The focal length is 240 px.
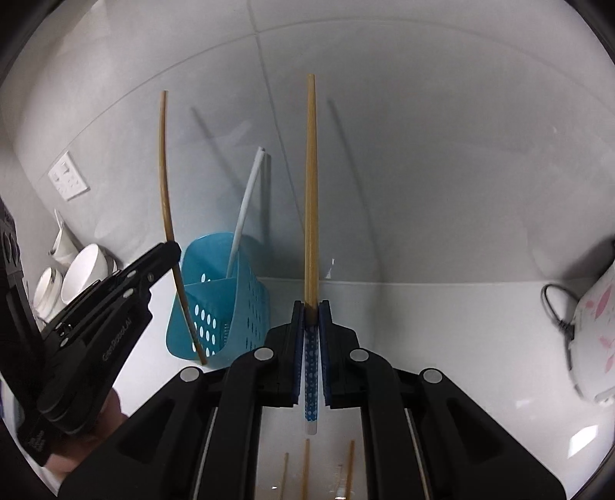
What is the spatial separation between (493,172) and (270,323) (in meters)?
0.342

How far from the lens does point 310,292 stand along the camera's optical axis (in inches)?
4.75

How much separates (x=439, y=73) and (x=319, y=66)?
9.2 centimetres

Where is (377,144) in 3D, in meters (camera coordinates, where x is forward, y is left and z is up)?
(0.184, -0.055, 0.091)

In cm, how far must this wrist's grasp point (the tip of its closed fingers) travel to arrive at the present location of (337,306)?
21.7

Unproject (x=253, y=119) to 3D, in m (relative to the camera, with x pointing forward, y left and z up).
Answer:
(0.180, 0.053, 0.115)

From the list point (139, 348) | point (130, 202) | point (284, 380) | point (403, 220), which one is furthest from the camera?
point (139, 348)

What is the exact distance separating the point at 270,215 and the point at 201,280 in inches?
5.19

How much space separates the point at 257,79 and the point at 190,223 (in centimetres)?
22.5

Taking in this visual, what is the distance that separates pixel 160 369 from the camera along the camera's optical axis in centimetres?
29.5

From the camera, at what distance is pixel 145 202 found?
281 mm

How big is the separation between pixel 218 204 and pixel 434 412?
0.285 metres

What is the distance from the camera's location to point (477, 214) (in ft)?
0.708

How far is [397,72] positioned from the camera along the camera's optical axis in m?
0.131

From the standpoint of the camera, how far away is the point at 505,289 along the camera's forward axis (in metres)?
0.297

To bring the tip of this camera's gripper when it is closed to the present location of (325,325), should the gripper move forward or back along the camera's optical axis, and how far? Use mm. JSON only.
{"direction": "back", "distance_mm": 34}

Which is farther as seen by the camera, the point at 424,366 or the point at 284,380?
the point at 424,366

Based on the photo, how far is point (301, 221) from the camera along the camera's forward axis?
27.1 centimetres

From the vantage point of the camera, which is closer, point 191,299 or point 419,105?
point 419,105

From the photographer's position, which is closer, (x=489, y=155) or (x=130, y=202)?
(x=489, y=155)

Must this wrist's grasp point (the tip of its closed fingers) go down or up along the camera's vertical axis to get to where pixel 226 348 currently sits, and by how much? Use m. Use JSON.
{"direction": "down", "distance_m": 0.052}

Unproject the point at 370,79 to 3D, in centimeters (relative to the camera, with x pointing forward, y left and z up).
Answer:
(14.0, -4.3, 12.9)

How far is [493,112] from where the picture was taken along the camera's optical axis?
12.9 centimetres

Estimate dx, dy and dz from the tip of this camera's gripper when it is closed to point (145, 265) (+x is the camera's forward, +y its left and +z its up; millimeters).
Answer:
(2, 116, 26)

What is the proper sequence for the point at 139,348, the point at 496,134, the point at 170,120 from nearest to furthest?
the point at 496,134 → the point at 170,120 → the point at 139,348

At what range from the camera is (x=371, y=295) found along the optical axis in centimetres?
34.1

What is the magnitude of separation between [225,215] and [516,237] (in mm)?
382
